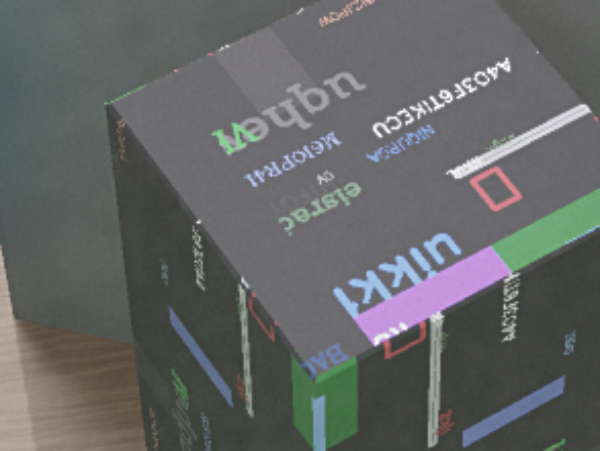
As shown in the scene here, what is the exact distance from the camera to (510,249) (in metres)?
0.52

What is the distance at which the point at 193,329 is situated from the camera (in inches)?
22.00

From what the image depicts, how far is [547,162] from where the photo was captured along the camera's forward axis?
53.1 cm

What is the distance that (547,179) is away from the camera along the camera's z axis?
1.735 ft
